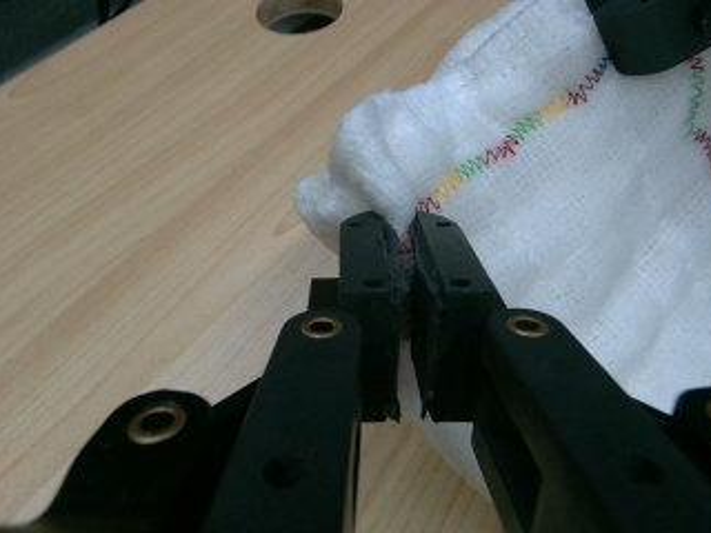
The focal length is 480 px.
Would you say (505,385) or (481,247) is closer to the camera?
(505,385)

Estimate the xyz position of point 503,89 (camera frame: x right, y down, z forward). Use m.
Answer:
(0.035, -0.042, 0.114)

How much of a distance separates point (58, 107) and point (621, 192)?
0.837 ft

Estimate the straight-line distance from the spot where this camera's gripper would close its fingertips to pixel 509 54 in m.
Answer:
0.058

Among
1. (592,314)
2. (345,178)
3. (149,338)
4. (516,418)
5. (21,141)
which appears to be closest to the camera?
(516,418)

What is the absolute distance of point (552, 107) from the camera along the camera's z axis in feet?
0.398

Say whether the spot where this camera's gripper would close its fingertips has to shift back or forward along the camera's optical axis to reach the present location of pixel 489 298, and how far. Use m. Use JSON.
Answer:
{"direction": "back", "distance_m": 0.034}

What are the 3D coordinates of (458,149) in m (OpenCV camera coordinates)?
(0.023, -0.026, 0.108)

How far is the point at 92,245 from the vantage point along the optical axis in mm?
195

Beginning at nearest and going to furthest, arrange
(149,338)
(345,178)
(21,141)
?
(345,178), (149,338), (21,141)

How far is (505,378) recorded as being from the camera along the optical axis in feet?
0.218

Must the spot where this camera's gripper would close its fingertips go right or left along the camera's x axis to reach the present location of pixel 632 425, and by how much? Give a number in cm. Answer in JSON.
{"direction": "right", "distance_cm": 2.0}

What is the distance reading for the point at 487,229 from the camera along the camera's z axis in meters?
0.109

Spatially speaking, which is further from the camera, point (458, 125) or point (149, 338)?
point (149, 338)

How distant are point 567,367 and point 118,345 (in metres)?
0.156

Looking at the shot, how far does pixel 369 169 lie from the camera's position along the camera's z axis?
96 mm

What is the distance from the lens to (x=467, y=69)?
116mm

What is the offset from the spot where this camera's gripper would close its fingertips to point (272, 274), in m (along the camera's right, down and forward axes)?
(-0.043, 0.001, 0.073)

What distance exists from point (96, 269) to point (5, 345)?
40 millimetres

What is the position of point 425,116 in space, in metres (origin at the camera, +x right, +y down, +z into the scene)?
(0.015, -0.033, 0.106)

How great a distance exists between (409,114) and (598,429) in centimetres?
7.3

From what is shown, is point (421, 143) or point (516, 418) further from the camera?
point (421, 143)

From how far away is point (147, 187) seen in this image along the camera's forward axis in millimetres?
211

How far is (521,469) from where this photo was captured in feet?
0.227

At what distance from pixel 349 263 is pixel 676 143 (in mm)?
122

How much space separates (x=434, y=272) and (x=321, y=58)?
0.666ft

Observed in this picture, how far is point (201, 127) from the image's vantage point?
0.229 meters
